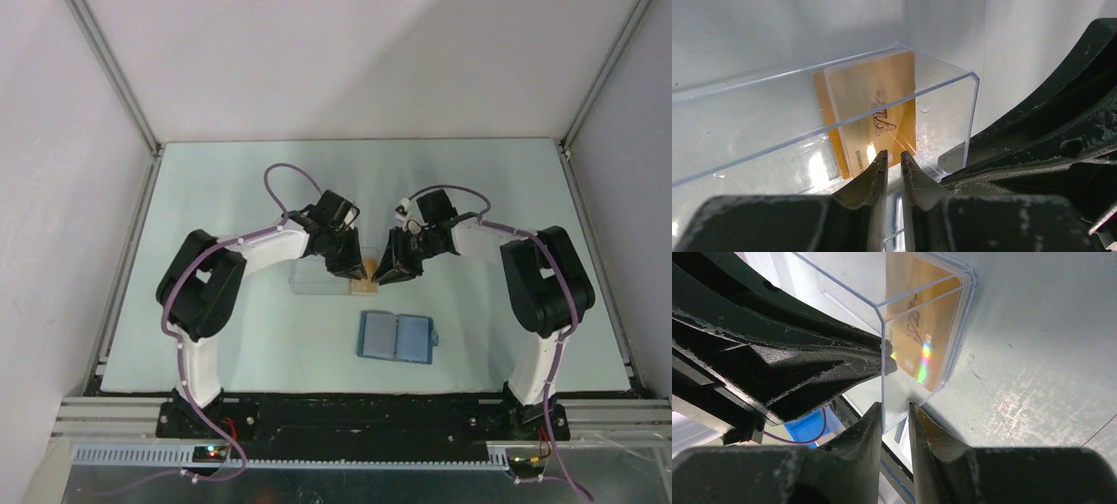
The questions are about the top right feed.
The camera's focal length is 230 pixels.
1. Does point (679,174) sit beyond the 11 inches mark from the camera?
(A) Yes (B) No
B
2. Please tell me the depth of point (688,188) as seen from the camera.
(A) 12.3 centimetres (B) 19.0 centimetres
A
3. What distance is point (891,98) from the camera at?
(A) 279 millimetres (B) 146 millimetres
B
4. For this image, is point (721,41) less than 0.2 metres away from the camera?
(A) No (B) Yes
B
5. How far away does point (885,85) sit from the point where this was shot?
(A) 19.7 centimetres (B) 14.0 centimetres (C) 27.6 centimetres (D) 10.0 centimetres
B
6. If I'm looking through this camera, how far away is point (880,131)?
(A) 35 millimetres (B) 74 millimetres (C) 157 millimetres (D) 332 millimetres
C
